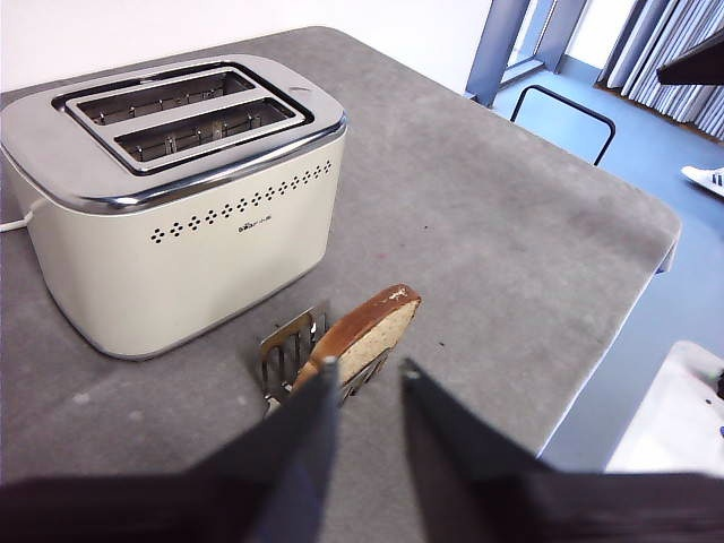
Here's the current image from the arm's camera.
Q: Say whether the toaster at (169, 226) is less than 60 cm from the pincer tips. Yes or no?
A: Yes
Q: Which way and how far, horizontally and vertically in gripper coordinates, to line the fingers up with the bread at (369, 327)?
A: 0.1 cm left, then 8.0 cm down
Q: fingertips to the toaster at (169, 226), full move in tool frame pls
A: 13.6 cm left, then 2.2 cm down, then 22.3 cm forward
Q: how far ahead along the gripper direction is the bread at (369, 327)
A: Approx. 18.8 cm
